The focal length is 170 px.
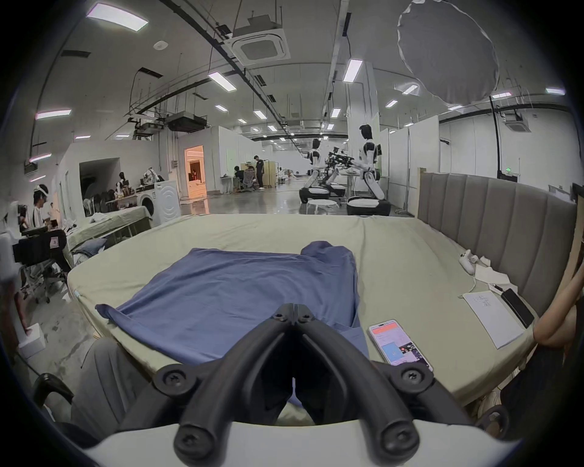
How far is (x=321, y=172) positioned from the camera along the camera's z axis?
13.985ft

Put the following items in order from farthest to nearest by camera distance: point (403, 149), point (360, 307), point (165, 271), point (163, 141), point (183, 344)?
point (163, 141) > point (403, 149) > point (165, 271) > point (360, 307) > point (183, 344)

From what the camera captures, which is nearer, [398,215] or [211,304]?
[211,304]

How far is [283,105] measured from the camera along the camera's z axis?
7.235 metres

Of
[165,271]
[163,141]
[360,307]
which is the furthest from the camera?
[163,141]

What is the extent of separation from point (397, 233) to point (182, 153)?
901.8 cm

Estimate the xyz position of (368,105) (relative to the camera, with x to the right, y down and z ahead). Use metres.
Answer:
(2.744, -4.595, 4.698)

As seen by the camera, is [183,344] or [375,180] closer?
[183,344]

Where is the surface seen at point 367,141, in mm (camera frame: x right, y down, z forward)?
(1148, -1391, 2221)

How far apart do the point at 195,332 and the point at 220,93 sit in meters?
9.468

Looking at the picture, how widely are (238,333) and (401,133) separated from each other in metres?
4.209

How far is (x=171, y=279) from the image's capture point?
0.434 metres

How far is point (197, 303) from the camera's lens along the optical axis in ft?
1.196

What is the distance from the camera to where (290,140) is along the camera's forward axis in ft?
24.799

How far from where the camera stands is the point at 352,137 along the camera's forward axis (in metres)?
5.355

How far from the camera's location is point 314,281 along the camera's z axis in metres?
0.454

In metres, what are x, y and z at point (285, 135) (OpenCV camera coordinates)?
(-0.312, -4.779, 7.550)

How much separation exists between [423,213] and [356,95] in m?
6.233

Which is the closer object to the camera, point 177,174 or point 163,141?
point 163,141

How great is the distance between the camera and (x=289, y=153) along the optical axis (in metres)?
7.586

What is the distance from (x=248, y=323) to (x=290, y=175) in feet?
26.384

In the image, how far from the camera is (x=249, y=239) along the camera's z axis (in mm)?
775

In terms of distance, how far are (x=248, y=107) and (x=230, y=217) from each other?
863.8 cm
